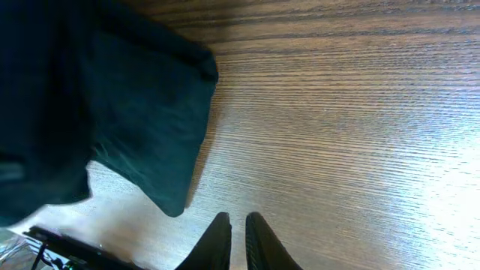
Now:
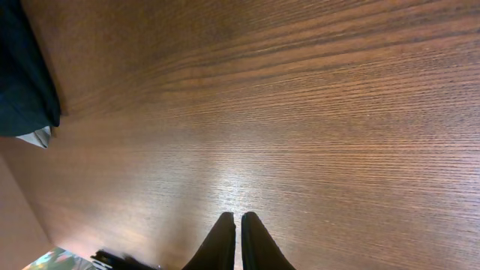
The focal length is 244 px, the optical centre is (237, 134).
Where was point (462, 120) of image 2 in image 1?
[415, 126]
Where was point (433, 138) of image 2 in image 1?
[386, 141]
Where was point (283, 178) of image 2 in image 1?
[231, 168]
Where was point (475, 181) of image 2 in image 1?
[416, 187]
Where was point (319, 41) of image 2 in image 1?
[282, 19]
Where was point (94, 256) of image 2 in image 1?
[26, 232]
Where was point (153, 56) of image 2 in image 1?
hidden
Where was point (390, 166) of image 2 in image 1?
[340, 166]
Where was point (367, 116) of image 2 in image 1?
[324, 111]
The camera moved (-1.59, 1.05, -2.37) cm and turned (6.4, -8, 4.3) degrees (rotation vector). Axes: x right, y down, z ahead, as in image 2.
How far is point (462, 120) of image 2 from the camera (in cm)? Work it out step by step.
Same point in image 1: (415, 126)
Lens distortion: small
Without the rotation = (415, 126) rotated by (-6.4, 8, -4.3) degrees = (473, 138)
Disparity in y = 138 - 120 = 18 px
Pixels from centre = 138 - 134 = 4 px
Depth = (focal length * move down - pixels from centre * move ahead) / disparity = (244 * 1.05 - 4 * (-2.37)) / 18 = (256.2 - (-9.48)) / 18 = 265.68 / 18 = 14.8 cm
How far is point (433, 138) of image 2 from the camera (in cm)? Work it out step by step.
Same point in image 1: (386, 141)
Lens distortion: small
Without the rotation = (386, 141) rotated by (-6.4, 8, -4.3) degrees = (440, 157)
Disparity in y = 157 - 138 = 19 px
Pixels from centre = 157 - 134 = 23 px
Depth = (focal length * move down - pixels from centre * move ahead) / disparity = (244 * 1.05 - 23 * (-2.37)) / 19 = (256.2 - (-54.51)) / 19 = 310.71 / 19 = 16.4 cm
